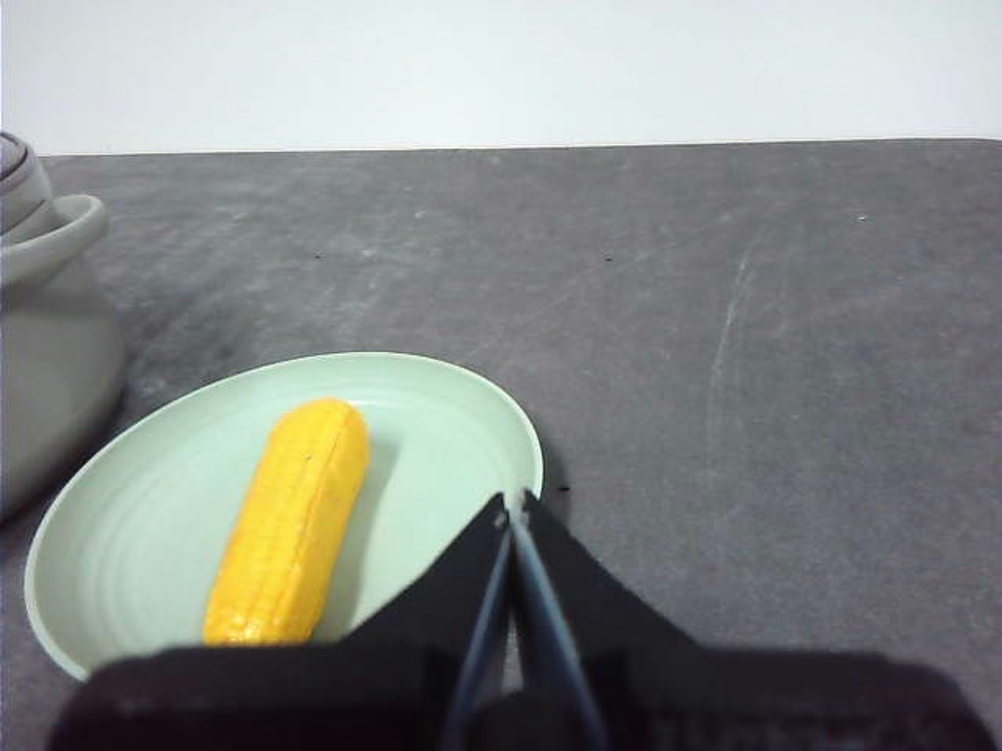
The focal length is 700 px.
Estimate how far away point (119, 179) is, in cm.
76.8
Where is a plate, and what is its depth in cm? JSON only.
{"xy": [130, 540], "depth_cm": 29.8}
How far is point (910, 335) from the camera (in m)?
0.395
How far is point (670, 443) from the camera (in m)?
0.334
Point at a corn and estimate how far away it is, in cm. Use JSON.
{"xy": [270, 590], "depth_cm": 23.1}
